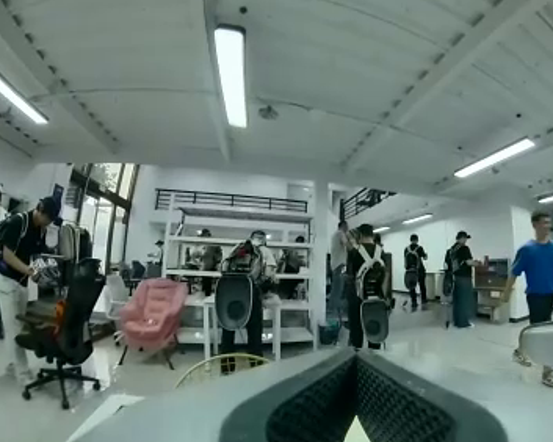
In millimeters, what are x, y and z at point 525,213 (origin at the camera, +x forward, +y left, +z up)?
(3112, -5006, 244)

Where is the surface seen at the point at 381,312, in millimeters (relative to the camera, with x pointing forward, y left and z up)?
(2070, -1003, -923)

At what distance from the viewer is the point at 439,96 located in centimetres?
183.5

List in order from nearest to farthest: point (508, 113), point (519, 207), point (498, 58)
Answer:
point (498, 58) → point (508, 113) → point (519, 207)

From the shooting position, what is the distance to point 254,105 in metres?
2.601

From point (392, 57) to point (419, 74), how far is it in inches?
12.70

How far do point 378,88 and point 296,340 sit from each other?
3064 mm

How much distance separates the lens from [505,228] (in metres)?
3.157

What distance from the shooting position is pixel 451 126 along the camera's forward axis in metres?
2.204

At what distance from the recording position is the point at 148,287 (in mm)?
2822

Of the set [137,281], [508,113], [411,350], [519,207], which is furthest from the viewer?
[137,281]

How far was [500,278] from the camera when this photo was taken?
3.060 meters

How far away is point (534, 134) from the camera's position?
1.742 metres

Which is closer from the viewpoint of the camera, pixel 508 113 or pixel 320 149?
pixel 508 113

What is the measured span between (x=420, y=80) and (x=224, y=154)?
2.632m

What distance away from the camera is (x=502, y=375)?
4.367 feet

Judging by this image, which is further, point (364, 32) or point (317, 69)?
point (317, 69)

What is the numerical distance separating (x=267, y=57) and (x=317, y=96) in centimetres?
66.3

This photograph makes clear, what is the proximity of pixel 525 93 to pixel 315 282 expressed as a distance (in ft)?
11.477

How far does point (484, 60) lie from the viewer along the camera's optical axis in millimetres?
1244

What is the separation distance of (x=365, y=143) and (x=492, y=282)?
3.709 meters

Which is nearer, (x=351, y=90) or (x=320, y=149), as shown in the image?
(x=351, y=90)

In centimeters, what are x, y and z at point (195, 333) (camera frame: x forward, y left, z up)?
(307.4, 115.3, -146.5)
